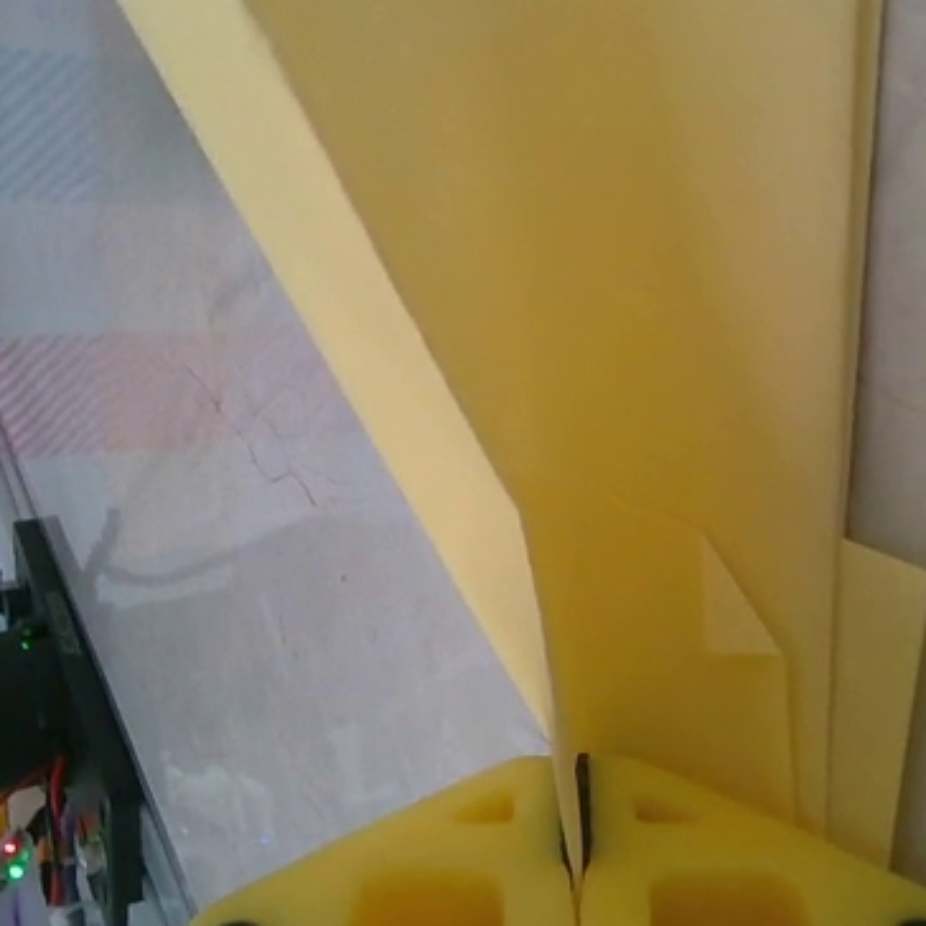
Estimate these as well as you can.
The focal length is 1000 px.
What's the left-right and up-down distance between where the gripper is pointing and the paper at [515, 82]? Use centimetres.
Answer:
Left by 0.6 cm, up by 6.2 cm.
